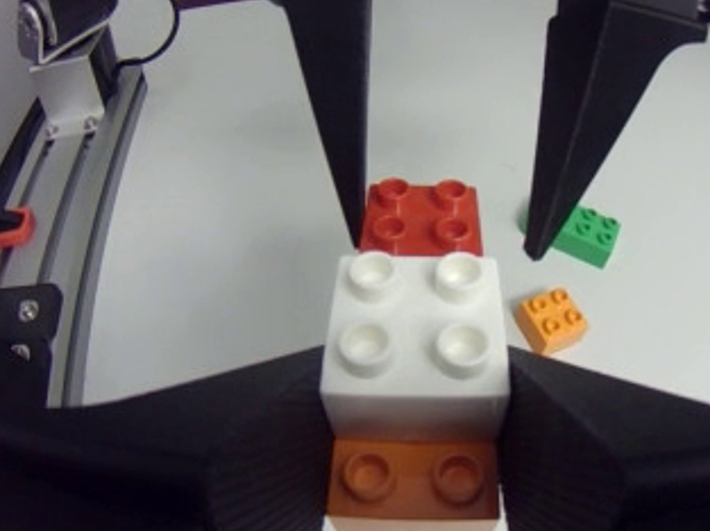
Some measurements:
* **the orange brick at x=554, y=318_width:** 1.4 in
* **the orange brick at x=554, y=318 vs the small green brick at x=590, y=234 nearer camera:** the orange brick
